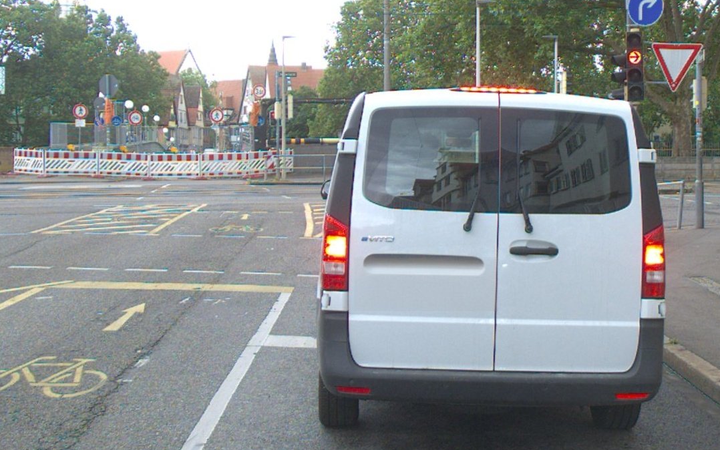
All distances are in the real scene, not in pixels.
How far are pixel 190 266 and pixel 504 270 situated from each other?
353 inches

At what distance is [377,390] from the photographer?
5489 millimetres

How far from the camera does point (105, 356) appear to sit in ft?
27.4

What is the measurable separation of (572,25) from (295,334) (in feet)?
115

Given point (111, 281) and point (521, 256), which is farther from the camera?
point (111, 281)

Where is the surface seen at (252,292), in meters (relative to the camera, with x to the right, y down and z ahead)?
(-1.14, 0.69, 11.67)

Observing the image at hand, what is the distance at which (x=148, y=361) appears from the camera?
323 inches

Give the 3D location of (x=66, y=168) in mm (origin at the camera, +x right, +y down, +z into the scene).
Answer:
(-12331, -2294, 46368)

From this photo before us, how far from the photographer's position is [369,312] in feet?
18.0

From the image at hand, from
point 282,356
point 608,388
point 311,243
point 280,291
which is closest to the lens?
point 608,388

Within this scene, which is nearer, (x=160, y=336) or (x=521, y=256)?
(x=521, y=256)

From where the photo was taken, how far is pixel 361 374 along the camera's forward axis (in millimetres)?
5410

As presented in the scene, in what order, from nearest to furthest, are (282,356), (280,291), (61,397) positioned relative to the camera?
(61,397), (282,356), (280,291)

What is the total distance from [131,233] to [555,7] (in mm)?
26370

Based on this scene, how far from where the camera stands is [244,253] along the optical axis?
15670 mm

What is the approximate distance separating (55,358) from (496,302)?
4.15m

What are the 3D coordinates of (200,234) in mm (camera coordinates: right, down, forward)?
(-2697, 136, 18599)

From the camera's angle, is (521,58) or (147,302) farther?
(521,58)

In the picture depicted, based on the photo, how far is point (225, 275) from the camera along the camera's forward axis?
43.2ft

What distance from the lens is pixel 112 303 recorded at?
35.6ft

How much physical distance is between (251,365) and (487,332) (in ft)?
9.73

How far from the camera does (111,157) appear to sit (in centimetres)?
4653

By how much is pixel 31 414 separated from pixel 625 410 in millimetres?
3476
